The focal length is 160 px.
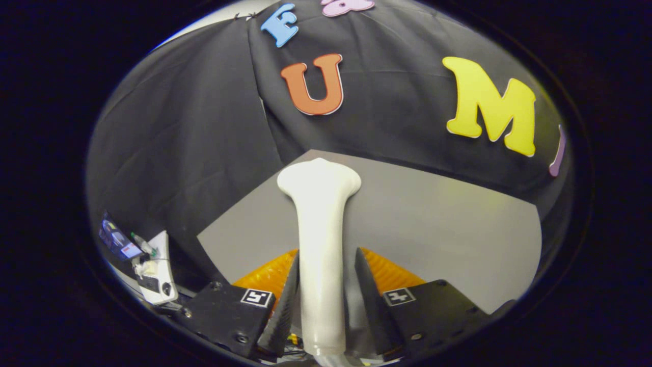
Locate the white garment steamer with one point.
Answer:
(320, 244)

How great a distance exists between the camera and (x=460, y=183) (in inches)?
7.27

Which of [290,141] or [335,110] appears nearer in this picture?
[335,110]

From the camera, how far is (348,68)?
1.380 feet

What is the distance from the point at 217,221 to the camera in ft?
0.605

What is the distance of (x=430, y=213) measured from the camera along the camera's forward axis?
0.160m

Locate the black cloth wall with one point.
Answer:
(193, 127)

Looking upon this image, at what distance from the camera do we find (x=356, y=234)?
6.19 inches

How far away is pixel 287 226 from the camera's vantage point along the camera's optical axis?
17.3 cm

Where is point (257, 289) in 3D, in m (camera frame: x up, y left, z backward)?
(-0.069, 0.042, -0.069)

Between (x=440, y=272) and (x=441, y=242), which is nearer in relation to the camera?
(x=440, y=272)

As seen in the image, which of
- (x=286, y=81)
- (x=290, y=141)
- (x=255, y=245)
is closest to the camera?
(x=255, y=245)

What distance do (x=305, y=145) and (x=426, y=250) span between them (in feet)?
2.341

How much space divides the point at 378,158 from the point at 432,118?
0.285m

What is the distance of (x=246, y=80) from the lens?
54.8 centimetres

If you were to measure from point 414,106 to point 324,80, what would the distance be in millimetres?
348

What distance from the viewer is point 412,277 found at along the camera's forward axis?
78 mm

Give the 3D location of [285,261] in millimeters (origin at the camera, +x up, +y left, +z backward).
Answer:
(-66, 34, -109)

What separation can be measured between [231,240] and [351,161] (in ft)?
0.724
